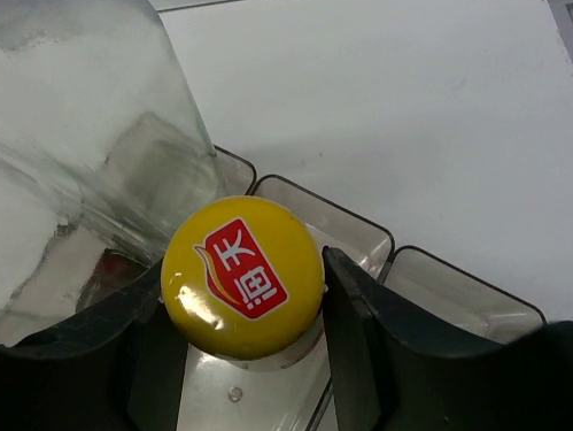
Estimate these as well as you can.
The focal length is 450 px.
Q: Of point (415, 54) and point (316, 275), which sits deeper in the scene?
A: It would be point (415, 54).
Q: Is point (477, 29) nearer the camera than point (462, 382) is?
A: no
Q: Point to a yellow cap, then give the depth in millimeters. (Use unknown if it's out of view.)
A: (241, 275), 91 mm
